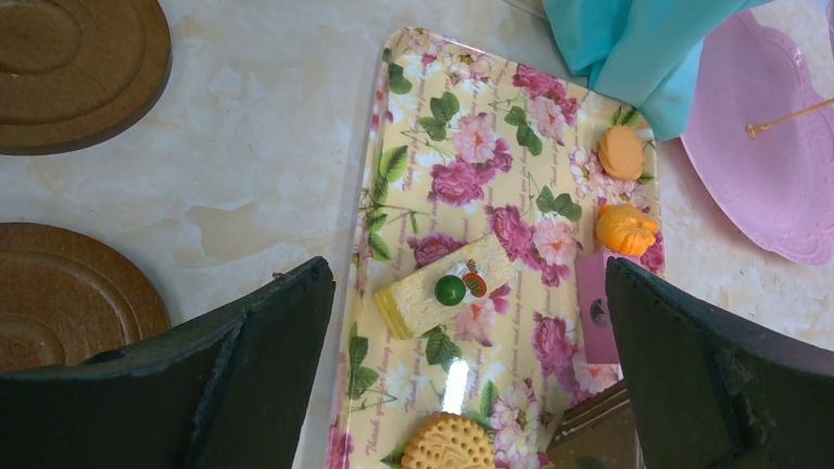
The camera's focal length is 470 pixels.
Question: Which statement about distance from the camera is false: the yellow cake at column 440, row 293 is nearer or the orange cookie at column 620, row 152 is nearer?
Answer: the orange cookie is nearer

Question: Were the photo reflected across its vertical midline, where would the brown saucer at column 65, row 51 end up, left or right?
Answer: right

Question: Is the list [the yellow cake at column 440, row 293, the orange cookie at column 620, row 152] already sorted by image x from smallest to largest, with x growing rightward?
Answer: yes

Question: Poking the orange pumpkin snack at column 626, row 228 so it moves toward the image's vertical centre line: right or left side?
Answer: right

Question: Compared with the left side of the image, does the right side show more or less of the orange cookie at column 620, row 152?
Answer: more

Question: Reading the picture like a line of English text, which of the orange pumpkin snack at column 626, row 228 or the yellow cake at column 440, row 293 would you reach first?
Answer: the yellow cake

